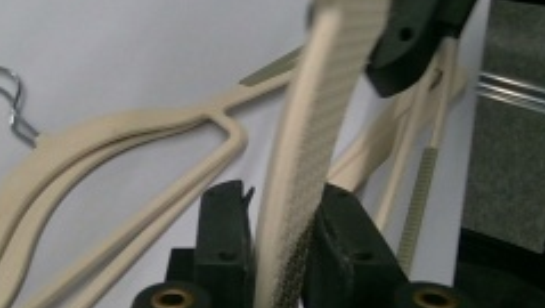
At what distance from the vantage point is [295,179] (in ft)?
0.277

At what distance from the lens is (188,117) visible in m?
0.264

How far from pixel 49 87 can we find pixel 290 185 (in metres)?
0.235

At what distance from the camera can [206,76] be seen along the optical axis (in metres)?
0.292

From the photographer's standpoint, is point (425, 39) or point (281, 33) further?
point (281, 33)

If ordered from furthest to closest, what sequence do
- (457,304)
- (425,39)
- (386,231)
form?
(386,231), (425,39), (457,304)

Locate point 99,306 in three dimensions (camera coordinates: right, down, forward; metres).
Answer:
(-0.074, 0.065, 0.201)

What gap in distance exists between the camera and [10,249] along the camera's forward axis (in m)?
0.209

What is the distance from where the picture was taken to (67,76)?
0.920ft

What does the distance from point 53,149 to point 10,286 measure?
2.94 inches

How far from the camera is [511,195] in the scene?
3.484 feet

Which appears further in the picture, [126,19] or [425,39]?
[126,19]

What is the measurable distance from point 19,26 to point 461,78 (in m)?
0.272

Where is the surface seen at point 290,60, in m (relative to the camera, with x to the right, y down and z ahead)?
(0.010, -0.056, 0.305)

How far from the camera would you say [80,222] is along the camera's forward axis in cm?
22.5

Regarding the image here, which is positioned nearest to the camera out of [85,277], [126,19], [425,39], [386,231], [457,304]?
[457,304]

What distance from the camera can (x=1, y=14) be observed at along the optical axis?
1.007 ft

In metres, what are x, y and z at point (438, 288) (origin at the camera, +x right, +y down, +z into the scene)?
(0.024, 0.020, 0.074)

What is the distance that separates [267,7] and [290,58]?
50 mm

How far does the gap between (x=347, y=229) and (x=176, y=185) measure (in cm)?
15.9

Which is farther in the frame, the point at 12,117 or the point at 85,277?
the point at 12,117

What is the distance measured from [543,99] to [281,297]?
131.0cm

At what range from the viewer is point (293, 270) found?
3.51 inches
